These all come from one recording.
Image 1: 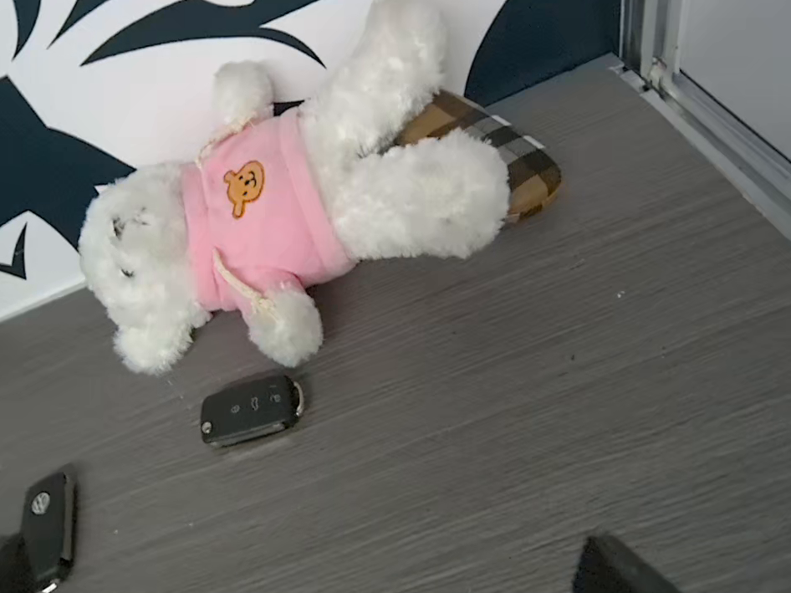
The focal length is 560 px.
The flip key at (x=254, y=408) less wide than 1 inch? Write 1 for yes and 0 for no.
0

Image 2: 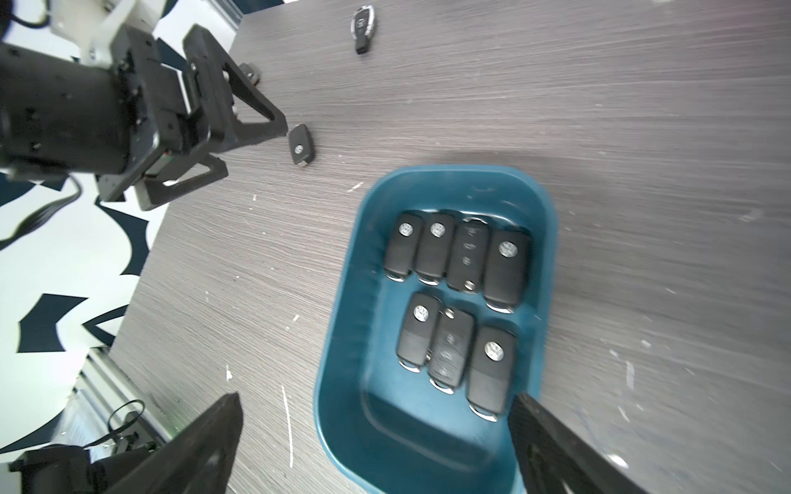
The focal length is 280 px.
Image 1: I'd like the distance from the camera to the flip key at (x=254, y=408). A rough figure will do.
approximately 15 inches

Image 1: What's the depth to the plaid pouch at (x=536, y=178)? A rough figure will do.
approximately 15 inches

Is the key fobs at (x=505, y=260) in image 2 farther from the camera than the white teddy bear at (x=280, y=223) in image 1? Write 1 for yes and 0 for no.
0

